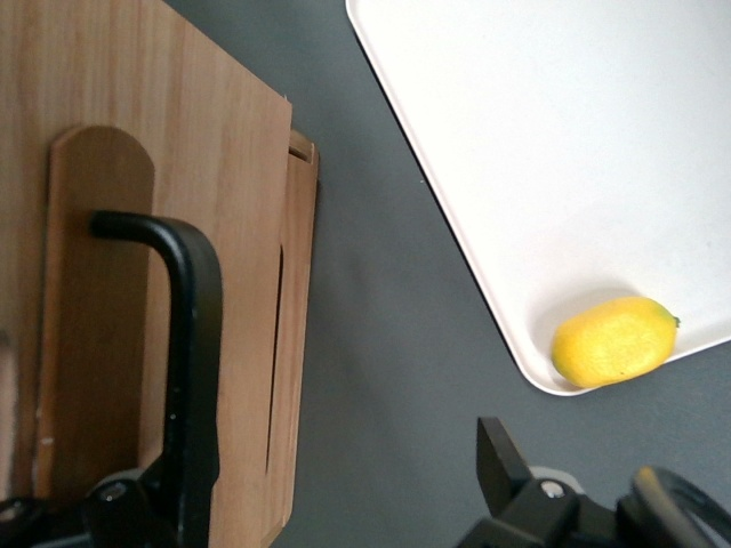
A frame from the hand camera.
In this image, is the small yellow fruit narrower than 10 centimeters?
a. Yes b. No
a. Yes
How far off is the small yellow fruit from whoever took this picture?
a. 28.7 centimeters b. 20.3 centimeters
a. 28.7 centimeters
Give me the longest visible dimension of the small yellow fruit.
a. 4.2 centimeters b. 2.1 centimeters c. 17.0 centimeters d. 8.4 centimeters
d. 8.4 centimeters
